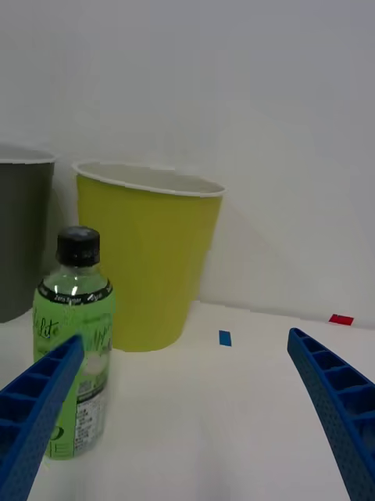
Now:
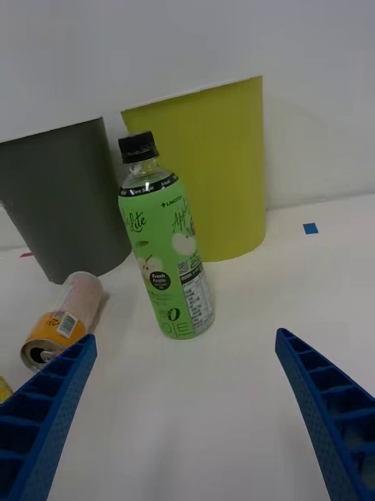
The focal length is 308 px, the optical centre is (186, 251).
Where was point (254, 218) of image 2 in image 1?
[176, 317]
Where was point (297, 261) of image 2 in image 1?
[204, 377]
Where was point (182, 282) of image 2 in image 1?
[78, 401]
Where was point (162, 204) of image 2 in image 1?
[84, 321]
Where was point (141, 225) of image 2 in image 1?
[52, 334]
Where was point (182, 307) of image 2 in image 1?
[68, 427]
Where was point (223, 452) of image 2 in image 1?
out of view
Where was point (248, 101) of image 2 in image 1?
[207, 214]
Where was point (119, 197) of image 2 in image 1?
[37, 292]
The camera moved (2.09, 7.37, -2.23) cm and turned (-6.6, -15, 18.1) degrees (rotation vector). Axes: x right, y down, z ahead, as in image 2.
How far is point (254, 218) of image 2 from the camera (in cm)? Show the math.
Same point in image 1: (176, 317)
Lens distortion: small
Corrected for the turn = (176, 317) rotated by (6.6, 15, -18.1) degrees = (272, 270)
Disparity in y = 270 − 218 = 52 px
Pixels from centre = 270 − 251 = 19 px
Depth = (focal length × move down − pixels from centre × move ahead) ÷ disparity = (308 × 7.37 − 19 × (-2.23)) ÷ 52 = (2269.96 − (-42.37)) ÷ 52 = 2312.33 ÷ 52 = 44.5 cm
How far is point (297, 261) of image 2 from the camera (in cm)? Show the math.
Same point in image 1: (204, 377)
Lens distortion: small
Corrected for the turn = (204, 377) rotated by (6.6, 15, -18.1) degrees = (319, 320)
Disparity in y = 320 − 261 = 59 px
Pixels from centre = 320 − 251 = 69 px
Depth = (focal length × move down − pixels from centre × move ahead) ÷ disparity = (308 × 7.37 − 69 × (-2.23)) ÷ 59 = (2269.96 − (-153.87)) ÷ 59 = 2423.83 ÷ 59 = 41.1 cm
